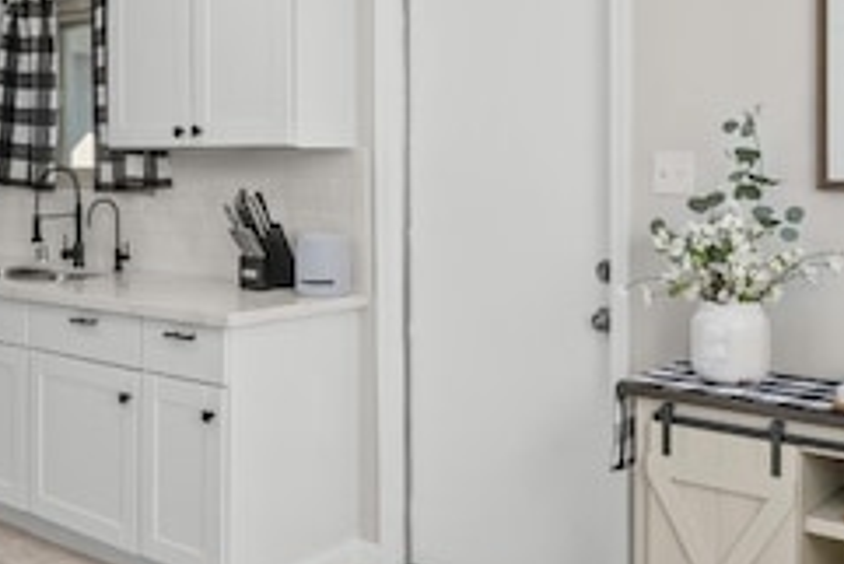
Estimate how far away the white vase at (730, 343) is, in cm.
277.7
